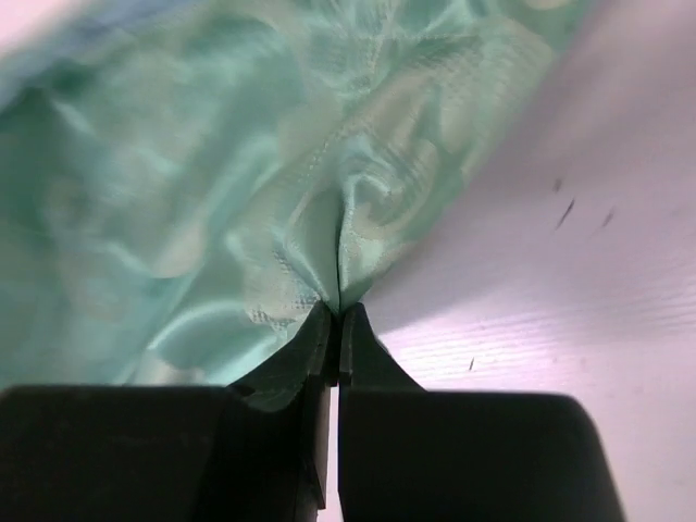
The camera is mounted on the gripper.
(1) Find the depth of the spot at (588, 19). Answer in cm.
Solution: about 14.1 centimetres
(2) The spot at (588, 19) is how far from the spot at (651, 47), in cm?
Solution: about 2.2 centimetres
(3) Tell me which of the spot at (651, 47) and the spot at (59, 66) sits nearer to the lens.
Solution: the spot at (651, 47)
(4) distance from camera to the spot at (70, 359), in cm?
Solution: about 30.8 centimetres
